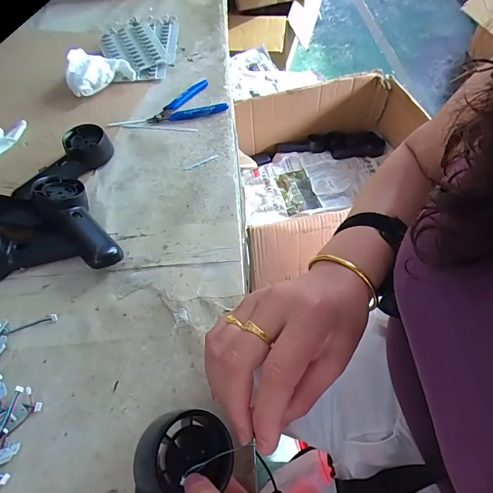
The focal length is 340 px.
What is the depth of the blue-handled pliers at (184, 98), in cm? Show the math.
Edges: (148, 122), (205, 79)
Physical size parallel to the image plane ≈ 11.1 cm
Apparent size = √((205 - 148)² + (122 - 79)²) = 71 px
Distance from the camera = focal length · physical size / apparent size = 340 · 11.1 / 71 = 53.2 cm
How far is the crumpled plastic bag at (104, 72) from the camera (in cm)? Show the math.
Edges: (65, 73), (136, 73)
Physical size parallel to the image plane ≈ 11.5 cm
Apparent size = 136 - 65 = 71 px
Distance from the camera = focal length · physical size / apparent size = 340 · 11.5 / 71 = 55.1 cm
